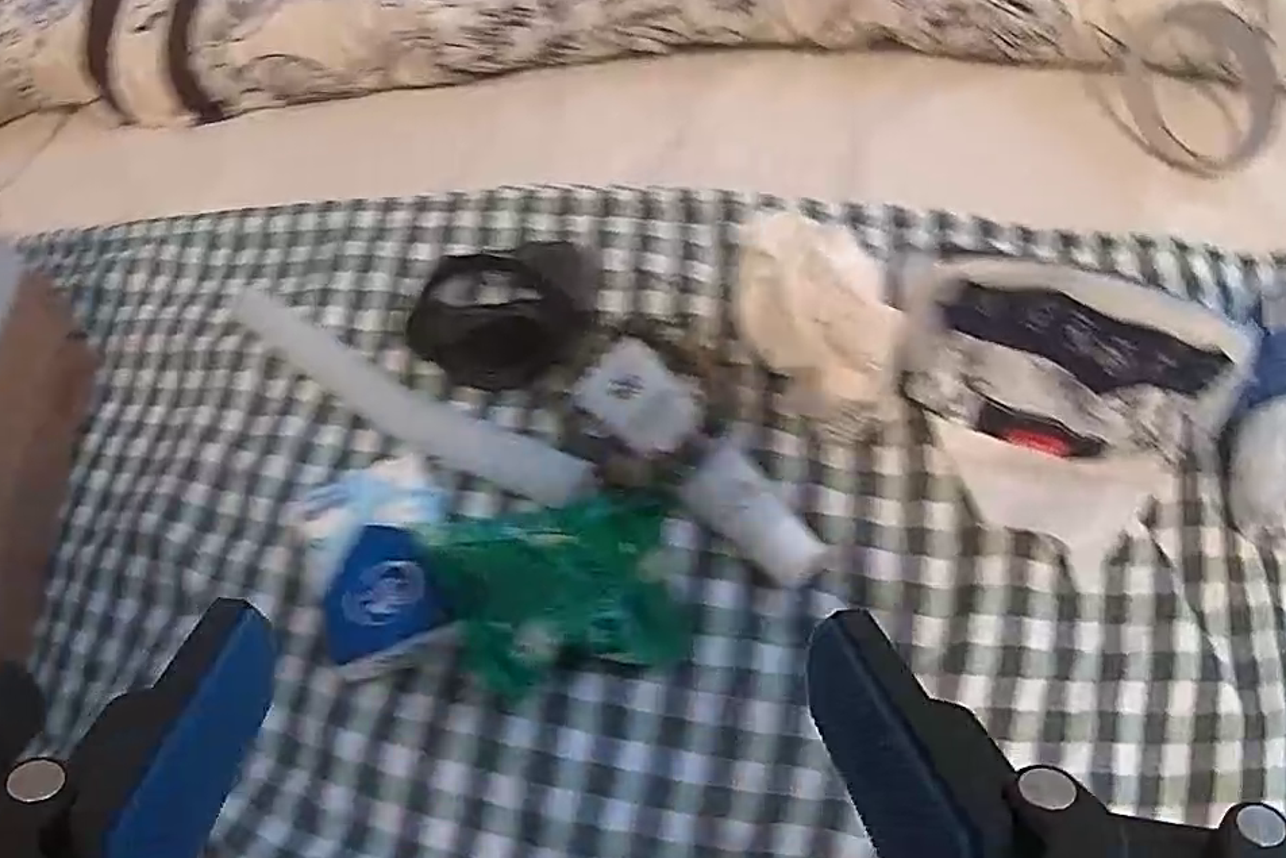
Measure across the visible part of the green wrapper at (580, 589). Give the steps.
Physical size ≈ 7.4 cm
Opposite edges: (449, 619), (665, 570)
Apparent size = √((665 - 449)² + (619 - 570)²) = 221 px
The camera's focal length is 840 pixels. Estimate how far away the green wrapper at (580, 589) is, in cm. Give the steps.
Distance = focal length · physical size / apparent size = 840 · 7.4 / 221 = 28.1 cm
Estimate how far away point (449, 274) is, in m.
0.316
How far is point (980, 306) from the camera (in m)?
0.234
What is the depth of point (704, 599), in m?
0.268
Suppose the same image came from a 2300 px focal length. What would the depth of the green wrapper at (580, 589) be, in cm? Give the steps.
Distance = focal length · physical size / apparent size = 2300 · 7.4 / 221 = 77.0 cm
